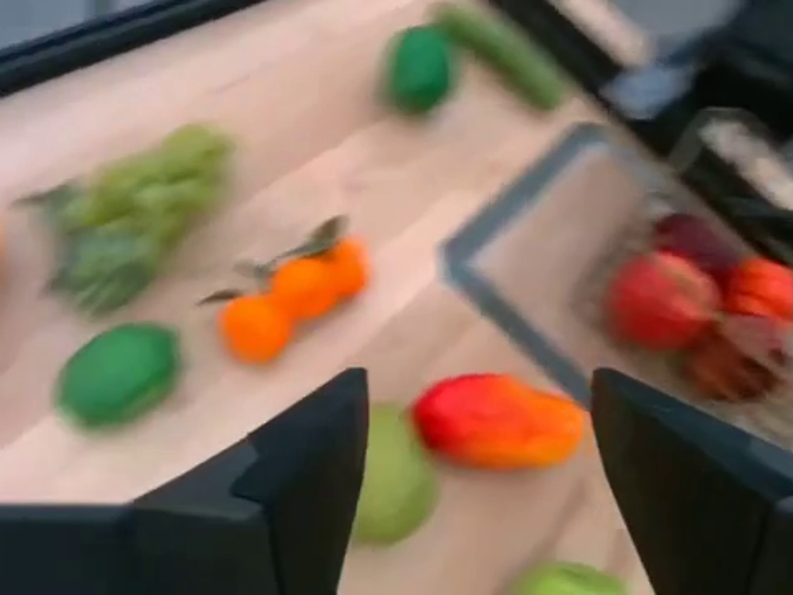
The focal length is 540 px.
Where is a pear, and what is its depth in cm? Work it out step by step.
Position in the image: (390, 480)
Opposite edges: (389, 545), (409, 414)
Apparent size = √((409 − 389)² + (545 − 414)²) = 133 px
Real size ≈ 7.2 cm
Depth = focal length × real size / apparent size = 540 × 7.2 / 133 = 29.2 cm
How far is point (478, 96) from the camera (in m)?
0.540
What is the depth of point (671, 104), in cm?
58.0
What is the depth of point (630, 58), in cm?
65.4
